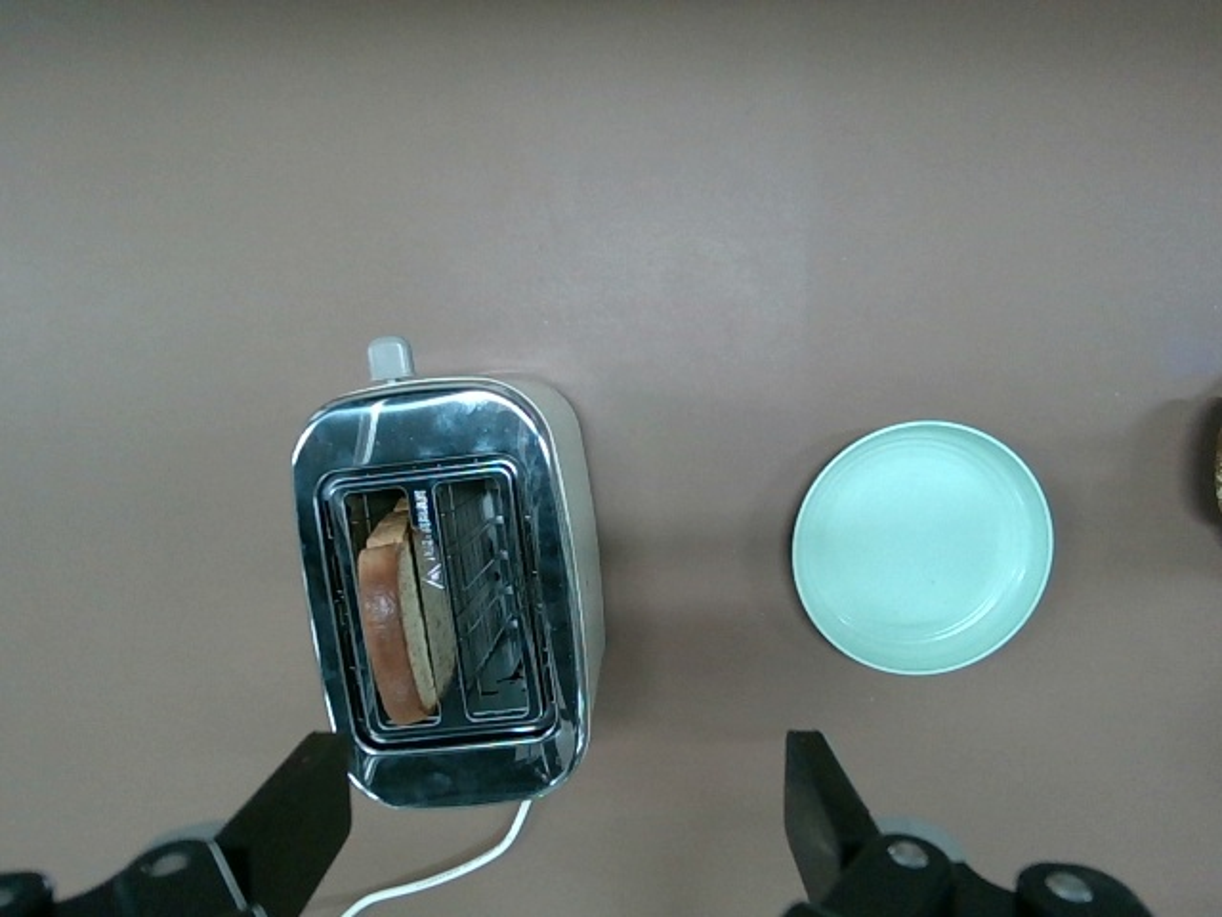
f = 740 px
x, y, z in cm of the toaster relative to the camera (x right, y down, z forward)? -7.9, -0.4, 40.4
